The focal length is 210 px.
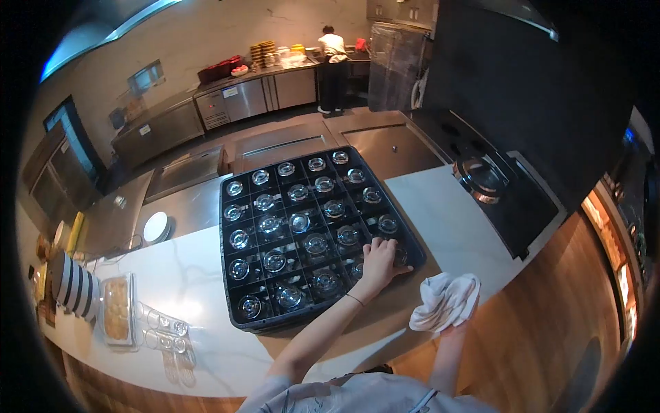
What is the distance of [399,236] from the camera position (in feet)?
1.826

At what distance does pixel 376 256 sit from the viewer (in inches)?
17.14

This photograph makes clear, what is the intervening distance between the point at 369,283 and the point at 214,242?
56.8cm

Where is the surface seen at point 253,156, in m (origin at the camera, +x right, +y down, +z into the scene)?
(-0.503, -0.298, 1.169)

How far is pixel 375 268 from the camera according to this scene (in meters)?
0.411

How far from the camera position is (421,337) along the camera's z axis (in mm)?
485

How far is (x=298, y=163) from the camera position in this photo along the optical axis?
27.61 inches

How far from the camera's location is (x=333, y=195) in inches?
25.80

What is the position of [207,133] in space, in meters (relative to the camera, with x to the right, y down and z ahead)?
(-2.171, -1.212, 2.874)

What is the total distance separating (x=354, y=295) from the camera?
0.381m

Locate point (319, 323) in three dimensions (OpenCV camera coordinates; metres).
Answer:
(-0.034, 0.206, 0.333)

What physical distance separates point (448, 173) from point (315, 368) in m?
0.935

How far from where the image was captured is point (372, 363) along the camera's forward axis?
17.61 inches

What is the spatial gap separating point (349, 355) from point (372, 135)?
2.925 meters

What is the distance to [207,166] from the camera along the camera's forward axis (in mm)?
1080
